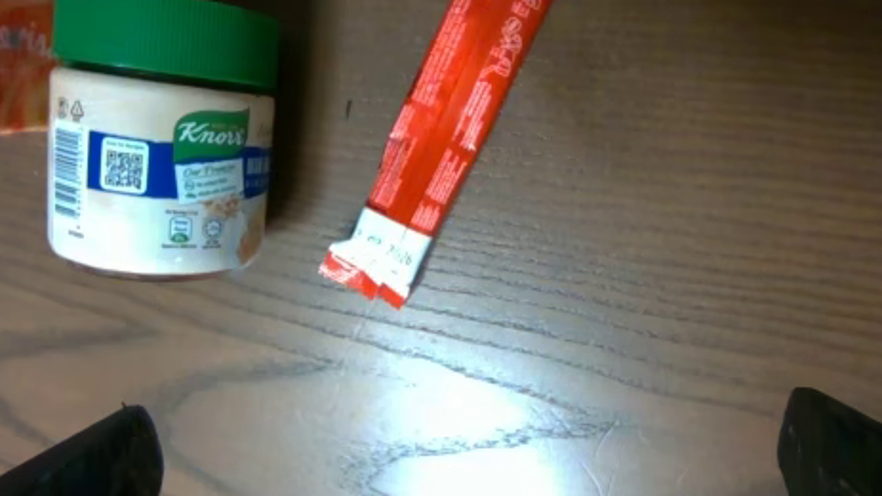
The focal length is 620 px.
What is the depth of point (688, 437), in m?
0.217
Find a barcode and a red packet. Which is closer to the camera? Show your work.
Barcode: pixel (69, 136), depth ≈ 17.4 cm
Red packet: pixel (425, 147), depth ≈ 21.0 cm
Comparison: 17.4 < 21.0
Closer to the camera: barcode
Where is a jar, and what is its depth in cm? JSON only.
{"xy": [162, 79], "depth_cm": 17.6}
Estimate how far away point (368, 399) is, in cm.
24.2
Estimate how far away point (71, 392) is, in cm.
27.3
